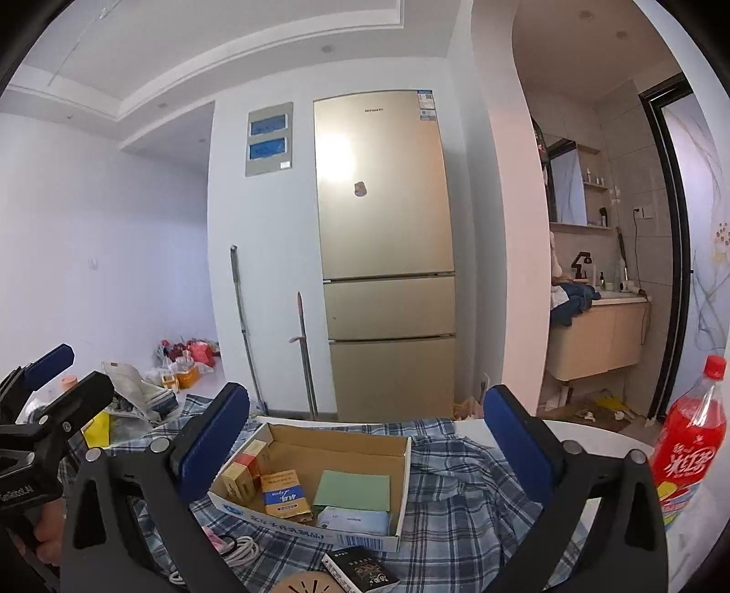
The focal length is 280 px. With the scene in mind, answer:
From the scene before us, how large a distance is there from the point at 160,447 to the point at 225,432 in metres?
0.026

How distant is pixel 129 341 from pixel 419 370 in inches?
109.39

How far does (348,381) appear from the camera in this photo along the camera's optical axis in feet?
3.850

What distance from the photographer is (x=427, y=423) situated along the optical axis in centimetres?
47.8

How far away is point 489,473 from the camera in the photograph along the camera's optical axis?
28.6 centimetres

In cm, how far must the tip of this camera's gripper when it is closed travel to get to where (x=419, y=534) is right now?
25.8

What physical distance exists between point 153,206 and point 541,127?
3693 mm

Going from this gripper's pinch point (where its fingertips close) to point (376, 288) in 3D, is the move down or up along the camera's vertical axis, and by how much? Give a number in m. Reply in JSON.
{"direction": "up", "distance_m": 0.102}

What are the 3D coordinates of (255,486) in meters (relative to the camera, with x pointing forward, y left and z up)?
(0.303, 0.147, -0.247)

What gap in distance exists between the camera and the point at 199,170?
2.984m

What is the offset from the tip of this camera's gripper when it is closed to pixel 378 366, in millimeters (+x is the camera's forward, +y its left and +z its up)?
(1017, -58, -220)

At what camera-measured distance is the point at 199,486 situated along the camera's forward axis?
0.201 ft

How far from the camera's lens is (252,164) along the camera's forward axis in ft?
5.137

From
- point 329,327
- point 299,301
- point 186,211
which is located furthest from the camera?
point 186,211

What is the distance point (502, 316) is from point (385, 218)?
2.264 ft

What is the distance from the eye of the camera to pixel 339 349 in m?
1.154

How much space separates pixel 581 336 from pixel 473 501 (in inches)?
49.19

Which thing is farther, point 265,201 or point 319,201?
point 265,201

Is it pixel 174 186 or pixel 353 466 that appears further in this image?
pixel 174 186

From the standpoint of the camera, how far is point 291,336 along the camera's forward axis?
1719mm

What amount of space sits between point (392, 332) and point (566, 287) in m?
0.890

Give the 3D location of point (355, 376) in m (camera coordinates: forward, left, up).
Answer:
(1.165, 0.035, -0.303)

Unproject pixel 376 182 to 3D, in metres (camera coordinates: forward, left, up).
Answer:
(1.031, -0.051, 0.482)

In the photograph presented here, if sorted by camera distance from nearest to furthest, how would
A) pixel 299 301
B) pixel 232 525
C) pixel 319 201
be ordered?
pixel 232 525 → pixel 319 201 → pixel 299 301

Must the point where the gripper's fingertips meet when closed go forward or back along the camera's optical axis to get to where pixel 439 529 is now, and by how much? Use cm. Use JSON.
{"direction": "forward", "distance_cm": 11.0}

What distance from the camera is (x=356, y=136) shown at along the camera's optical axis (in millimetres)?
1005

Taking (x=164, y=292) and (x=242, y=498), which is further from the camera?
(x=164, y=292)
